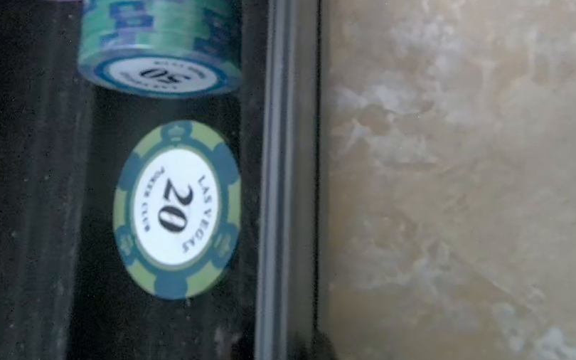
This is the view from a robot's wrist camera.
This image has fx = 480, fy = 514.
Say the depth of the spot at (237, 343). I need it in centimetres. Just the number. 9.3
Tell me the depth offset from the spot at (244, 240) to the spot at (45, 68). I need it in centimetres. Just the number. 3.5
Depth to the spot at (107, 119), please. I need it in centimetres. Just the number. 13.5
How far off is the spot at (254, 48) from whoever took this picture? I need it in centimetres. Just the number. 10.9
